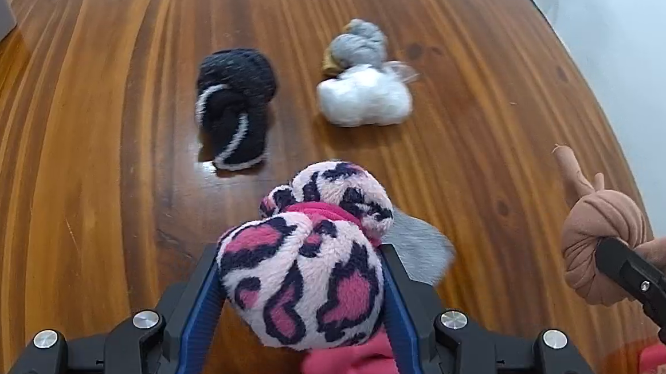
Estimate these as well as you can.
To drag the black sock ball located at (x=236, y=108) away from the small grey ball located at (x=360, y=42), should I pull it rightward in the picture?
A) no B) yes
-> A) no
Were the small grey ball located at (x=360, y=42) swapped with the black sock ball located at (x=236, y=108), would the small grey ball located at (x=360, y=42) move toward the left side of the frame?
A) no B) yes
-> B) yes
In a y-up frame laid over the photo, is the y component of the offset vector from the pink leopard-print sock ball located at (x=303, y=274) toward the small grey ball located at (x=360, y=42) negative or positive?
A) negative B) positive
-> B) positive
